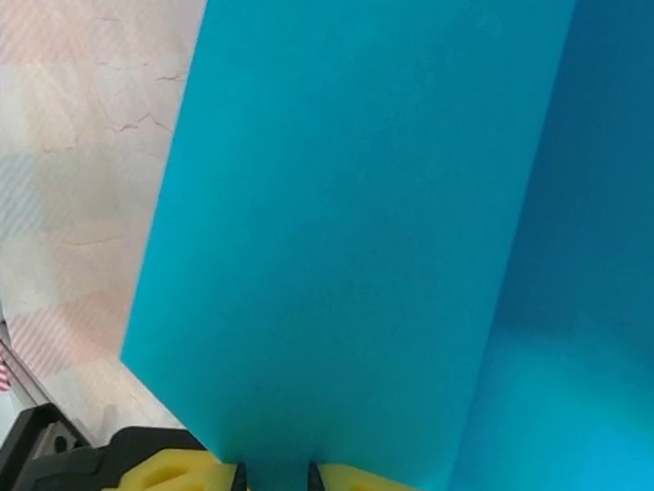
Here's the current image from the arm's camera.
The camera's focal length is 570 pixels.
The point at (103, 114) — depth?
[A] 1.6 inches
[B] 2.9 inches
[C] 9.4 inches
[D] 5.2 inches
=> C
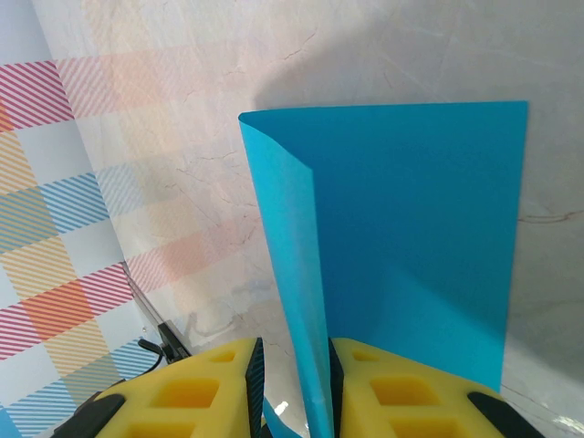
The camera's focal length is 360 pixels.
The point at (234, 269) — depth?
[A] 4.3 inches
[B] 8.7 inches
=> B
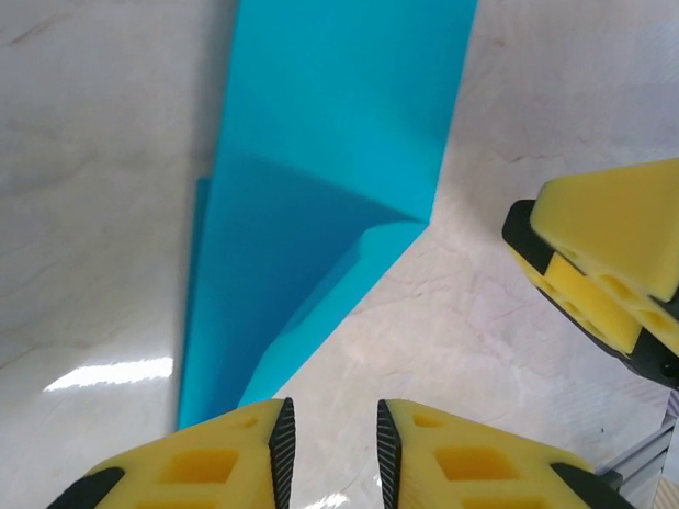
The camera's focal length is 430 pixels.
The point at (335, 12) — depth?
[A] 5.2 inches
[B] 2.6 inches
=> A
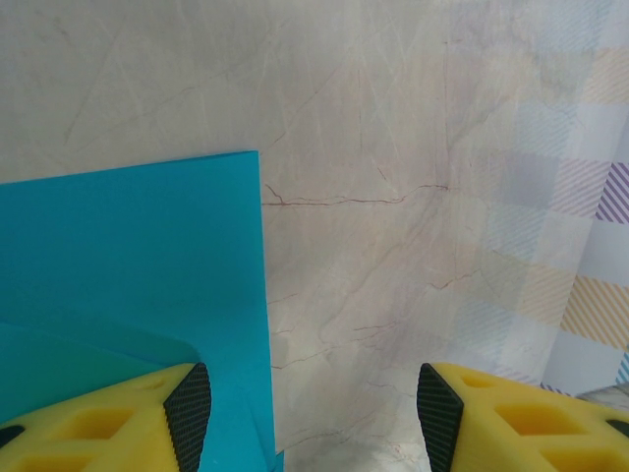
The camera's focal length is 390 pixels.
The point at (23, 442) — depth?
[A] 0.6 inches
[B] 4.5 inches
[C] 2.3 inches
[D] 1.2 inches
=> C
